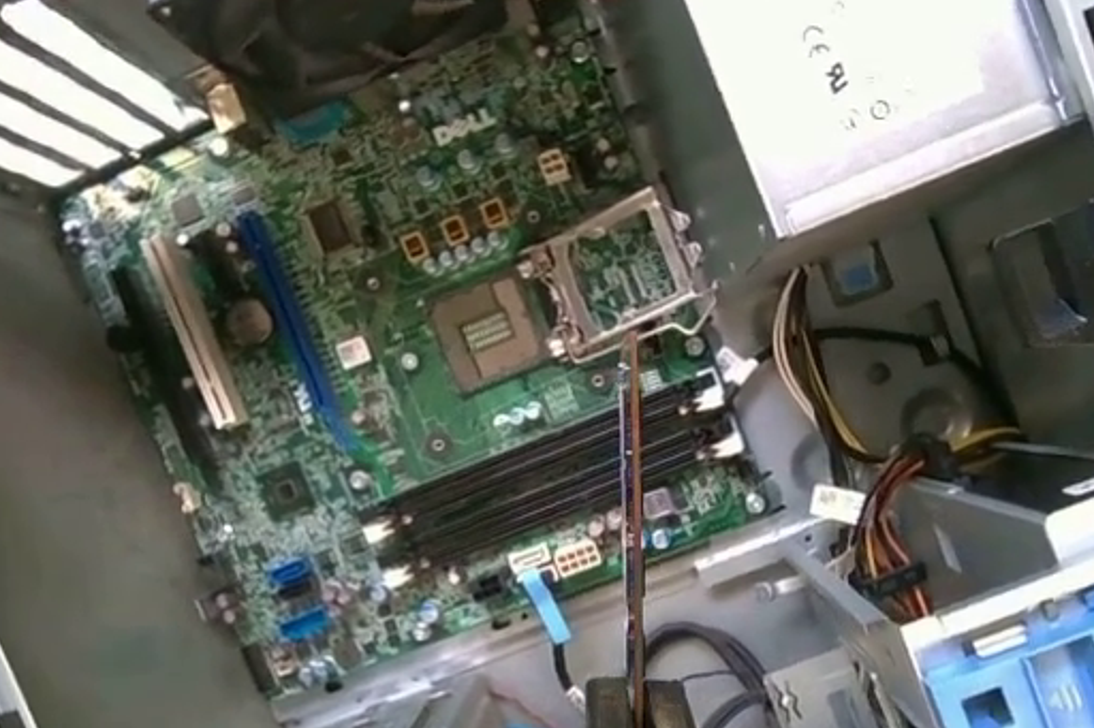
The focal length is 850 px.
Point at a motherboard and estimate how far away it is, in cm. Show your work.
Pixel: (368, 308)
Edge pixels: (163, 457), (693, 265)
Apparent size = √((693 - 163)² + (457 - 265)²) = 564 px
Real size ≈ 24.8 cm
Depth = focal length × real size / apparent size = 850 × 24.8 / 564 = 37.4 cm
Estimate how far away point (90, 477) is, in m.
0.332
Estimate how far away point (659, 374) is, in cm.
36.1
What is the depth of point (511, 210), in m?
0.359
